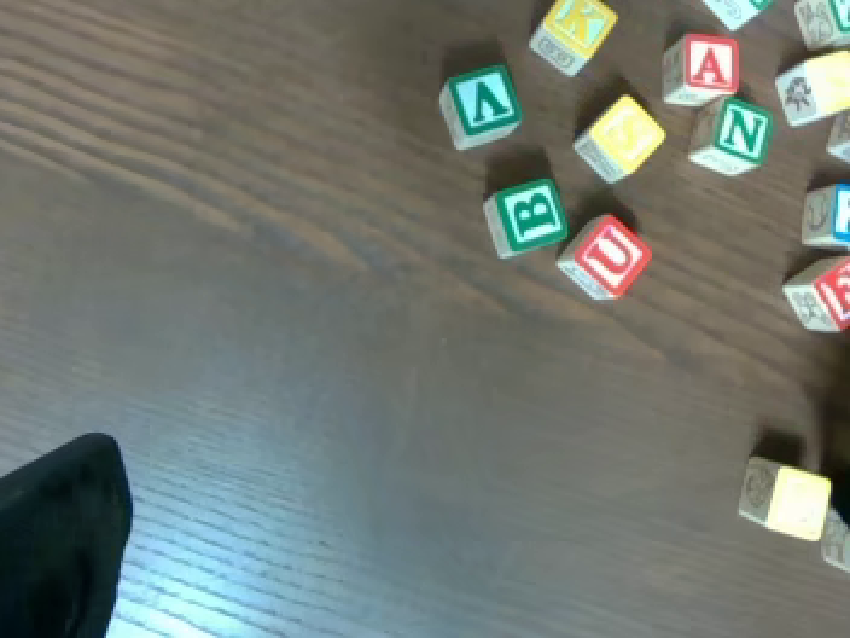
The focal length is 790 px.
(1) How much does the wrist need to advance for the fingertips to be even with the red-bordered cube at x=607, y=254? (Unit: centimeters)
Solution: 26.0cm.
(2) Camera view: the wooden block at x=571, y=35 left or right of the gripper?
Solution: Right.
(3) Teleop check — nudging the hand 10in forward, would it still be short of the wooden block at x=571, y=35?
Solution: Yes.
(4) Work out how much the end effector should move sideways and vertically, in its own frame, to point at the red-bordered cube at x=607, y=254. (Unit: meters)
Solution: Right 0.050m and down 0.117m.
